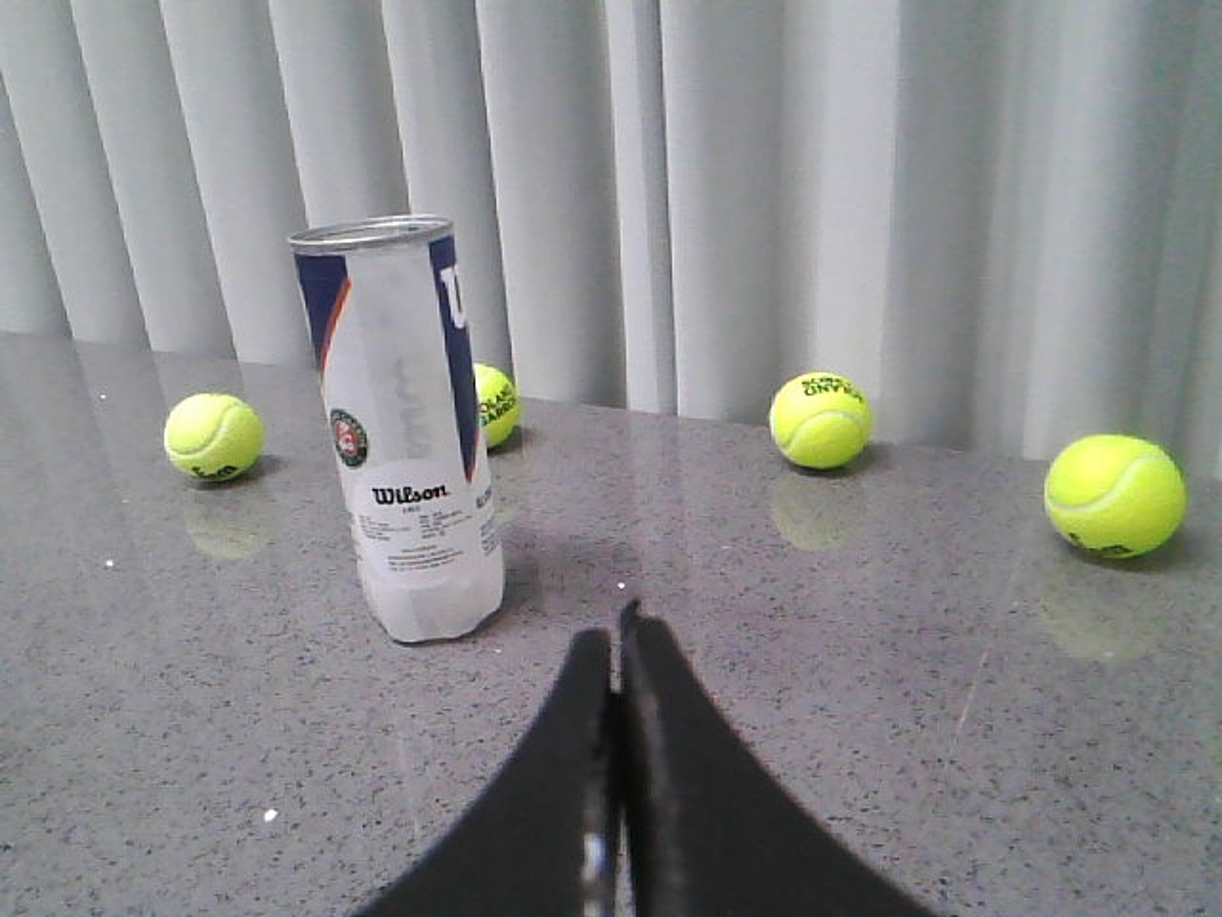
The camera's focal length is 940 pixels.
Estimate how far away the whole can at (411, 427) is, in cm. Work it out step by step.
Real size ≈ 6.9 cm
Endpoints: (334, 441), (479, 416)
Size in the image = √((479 - 334)² + (441 - 416)²) = 147 px
Depth = focal length · real size / size in the image = 940 · 6.9 / 147 = 44.1 cm
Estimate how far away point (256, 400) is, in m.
0.908
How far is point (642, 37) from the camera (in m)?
0.682
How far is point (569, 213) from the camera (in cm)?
77.6
